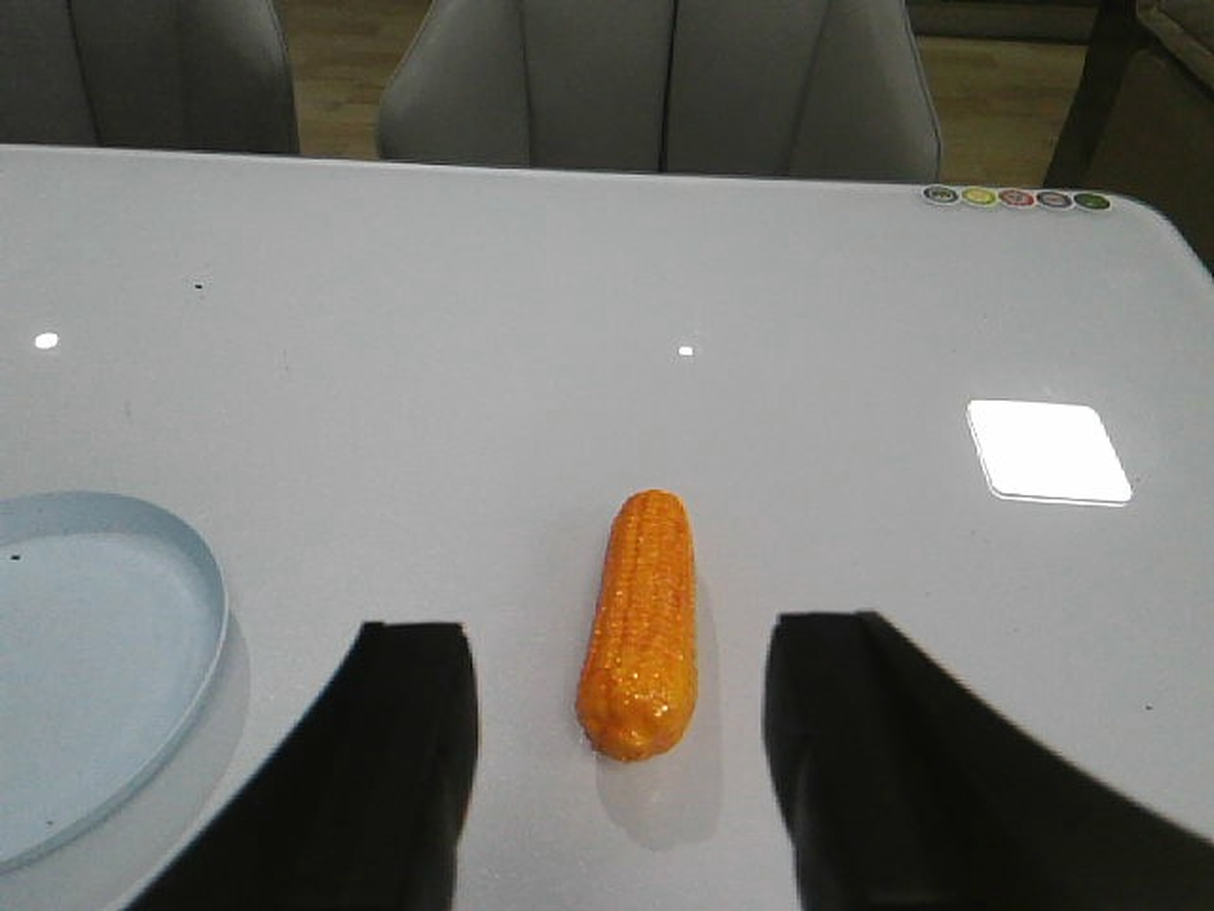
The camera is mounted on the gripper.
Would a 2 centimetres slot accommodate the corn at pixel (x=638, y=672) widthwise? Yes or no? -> no
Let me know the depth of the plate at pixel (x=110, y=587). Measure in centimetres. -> ~42.6 centimetres
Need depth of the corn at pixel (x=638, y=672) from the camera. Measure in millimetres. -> ~349 millimetres
